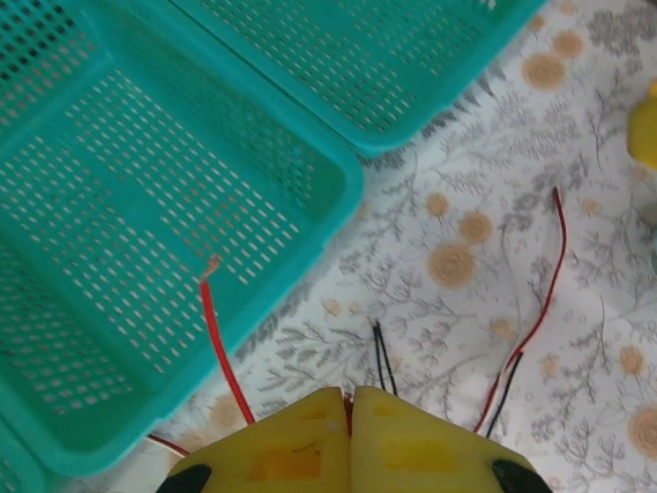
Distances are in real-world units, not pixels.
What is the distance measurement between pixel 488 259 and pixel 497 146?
10.8 cm

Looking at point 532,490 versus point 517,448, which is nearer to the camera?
point 532,490

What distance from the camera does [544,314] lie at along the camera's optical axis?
1.202ft

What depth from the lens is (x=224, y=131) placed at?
15.89 inches

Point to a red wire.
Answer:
[217,340]

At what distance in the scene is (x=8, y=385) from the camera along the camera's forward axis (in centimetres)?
27.3

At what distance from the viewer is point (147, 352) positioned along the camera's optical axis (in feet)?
1.232

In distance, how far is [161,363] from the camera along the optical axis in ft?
1.223

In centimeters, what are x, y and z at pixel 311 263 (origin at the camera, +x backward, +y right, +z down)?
(-28.3, -1.1, 1.1)

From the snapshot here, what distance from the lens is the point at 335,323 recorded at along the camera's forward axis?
1.232 feet

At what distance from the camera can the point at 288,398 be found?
362 mm

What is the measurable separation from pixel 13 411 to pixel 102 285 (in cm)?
14.0

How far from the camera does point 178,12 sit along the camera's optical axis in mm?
337

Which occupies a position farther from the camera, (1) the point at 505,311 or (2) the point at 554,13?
(2) the point at 554,13

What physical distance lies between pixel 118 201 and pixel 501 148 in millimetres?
353

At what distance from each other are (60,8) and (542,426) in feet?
1.778

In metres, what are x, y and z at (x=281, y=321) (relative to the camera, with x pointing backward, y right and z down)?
(-0.379, -0.039, 0.063)

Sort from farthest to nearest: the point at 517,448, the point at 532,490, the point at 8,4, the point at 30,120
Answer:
1. the point at 30,120
2. the point at 8,4
3. the point at 517,448
4. the point at 532,490
